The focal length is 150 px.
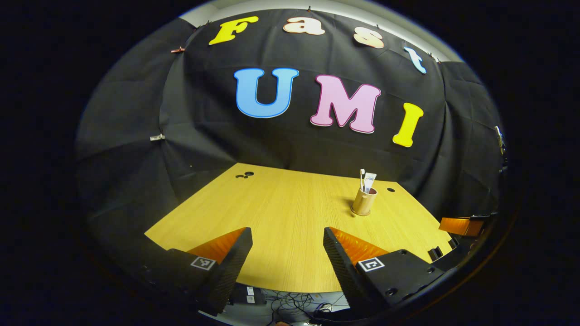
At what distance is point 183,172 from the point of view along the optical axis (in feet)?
2.239

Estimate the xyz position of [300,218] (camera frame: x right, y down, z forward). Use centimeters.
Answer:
(3.8, 20.5, 48.0)

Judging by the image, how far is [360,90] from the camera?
580 mm

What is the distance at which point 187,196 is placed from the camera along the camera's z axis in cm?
71.1

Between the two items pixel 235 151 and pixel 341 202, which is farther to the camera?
pixel 235 151

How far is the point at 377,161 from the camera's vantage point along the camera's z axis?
75.7 centimetres

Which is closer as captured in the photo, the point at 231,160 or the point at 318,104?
the point at 318,104

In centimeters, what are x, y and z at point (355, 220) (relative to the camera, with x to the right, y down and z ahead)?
(25.2, 23.3, 48.1)

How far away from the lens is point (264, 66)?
55.6 cm

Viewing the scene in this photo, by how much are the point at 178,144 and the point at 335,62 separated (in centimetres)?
96.8

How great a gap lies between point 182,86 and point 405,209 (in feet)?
4.765

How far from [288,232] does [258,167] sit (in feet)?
1.847

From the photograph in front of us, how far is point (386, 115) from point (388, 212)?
1.866ft

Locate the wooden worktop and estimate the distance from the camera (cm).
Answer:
(281, 213), 49.7 cm

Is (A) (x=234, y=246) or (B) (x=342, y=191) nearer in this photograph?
(A) (x=234, y=246)

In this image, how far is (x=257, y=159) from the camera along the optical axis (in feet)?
2.835

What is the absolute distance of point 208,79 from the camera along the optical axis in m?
0.577

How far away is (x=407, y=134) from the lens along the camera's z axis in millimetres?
633
